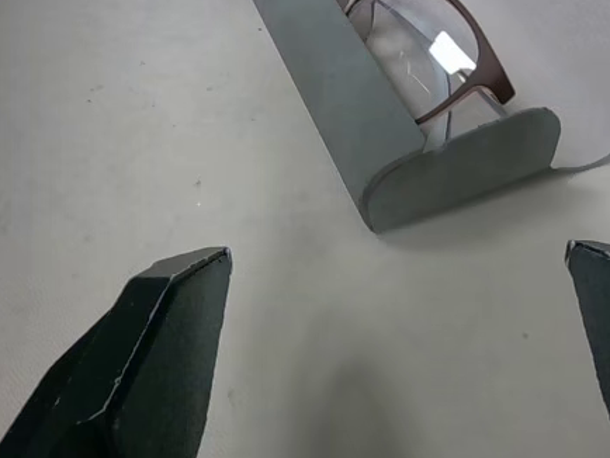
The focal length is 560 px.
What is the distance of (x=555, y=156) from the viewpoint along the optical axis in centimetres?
15.3

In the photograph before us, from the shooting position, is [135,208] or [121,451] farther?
[135,208]

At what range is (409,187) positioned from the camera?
0.438ft

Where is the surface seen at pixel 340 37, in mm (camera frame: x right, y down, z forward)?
(10, -53, 152)

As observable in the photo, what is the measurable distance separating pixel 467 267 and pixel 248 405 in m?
0.064

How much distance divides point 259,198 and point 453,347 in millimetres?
66

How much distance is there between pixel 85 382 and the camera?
0.064 meters

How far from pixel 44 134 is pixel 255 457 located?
118 millimetres

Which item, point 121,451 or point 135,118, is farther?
point 135,118

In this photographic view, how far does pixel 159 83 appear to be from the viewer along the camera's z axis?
0.186m

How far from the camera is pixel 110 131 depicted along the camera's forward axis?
17.3 centimetres

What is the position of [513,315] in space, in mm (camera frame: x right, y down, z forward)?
(51, 21, 133)

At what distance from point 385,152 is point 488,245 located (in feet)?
0.130

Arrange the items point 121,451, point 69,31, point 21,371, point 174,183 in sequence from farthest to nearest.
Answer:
point 69,31 > point 174,183 > point 21,371 > point 121,451

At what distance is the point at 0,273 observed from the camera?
0.476ft

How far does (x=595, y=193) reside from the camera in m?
0.151

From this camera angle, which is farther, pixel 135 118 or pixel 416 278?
pixel 135 118

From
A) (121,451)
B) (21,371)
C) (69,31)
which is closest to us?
(121,451)

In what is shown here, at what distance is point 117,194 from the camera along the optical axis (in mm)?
158

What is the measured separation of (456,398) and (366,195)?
1.96 inches

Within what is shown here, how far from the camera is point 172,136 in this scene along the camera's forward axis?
0.171 m

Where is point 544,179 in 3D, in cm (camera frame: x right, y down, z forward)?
(6.8, -1.4, 15.4)

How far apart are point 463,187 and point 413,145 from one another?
0.074 ft
